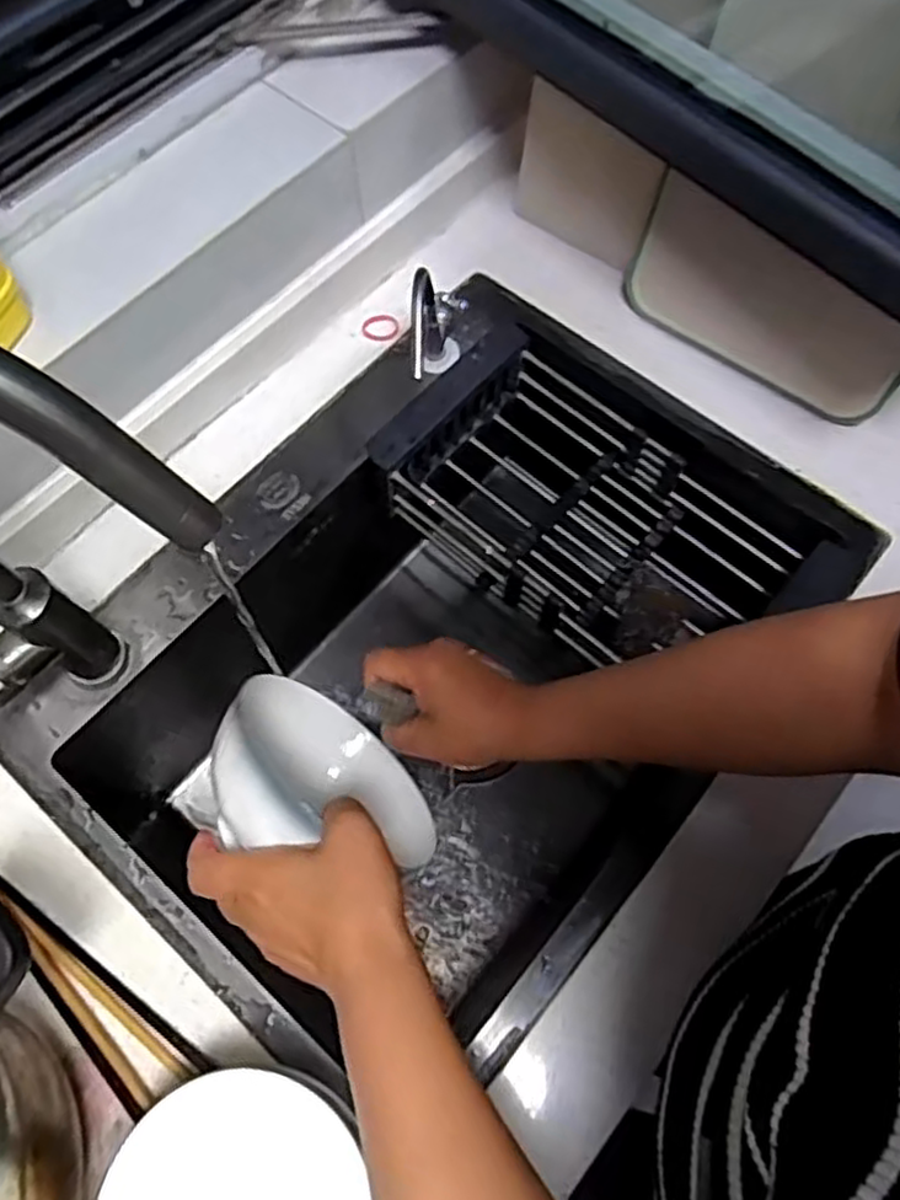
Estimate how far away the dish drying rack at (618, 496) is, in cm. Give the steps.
Edges: (485, 333), (837, 598)
True size ≈ 38.7 cm
Apparent size = √((837 − 485)² + (598 − 333)²) = 441 px
Focal length ≈ 820 px
Depth = focal length × true size ÷ apparent size = 820 × 38.7 ÷ 441 = 72.0 cm
